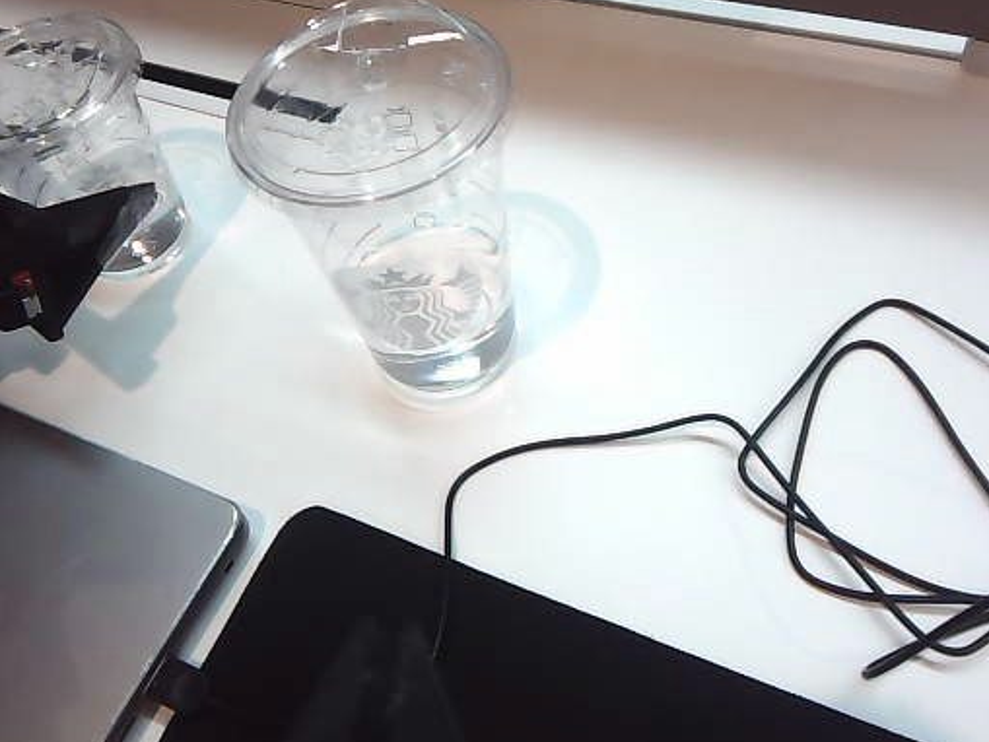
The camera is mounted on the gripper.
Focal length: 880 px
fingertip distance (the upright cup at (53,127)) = 13.8 inches
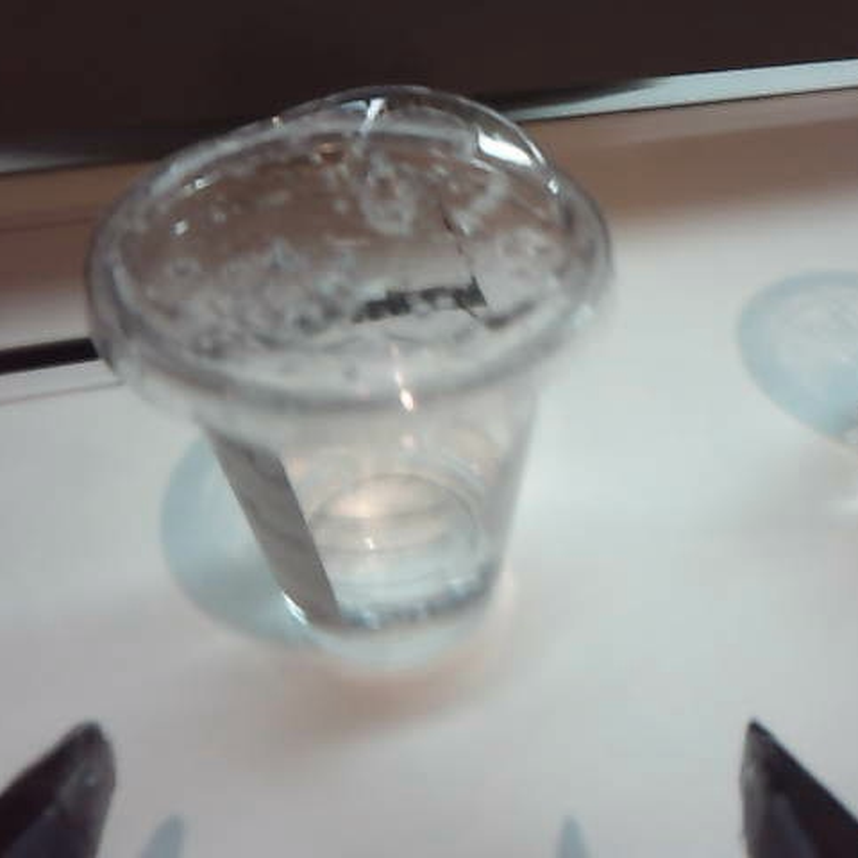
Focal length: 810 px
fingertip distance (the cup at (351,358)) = 2.7 inches
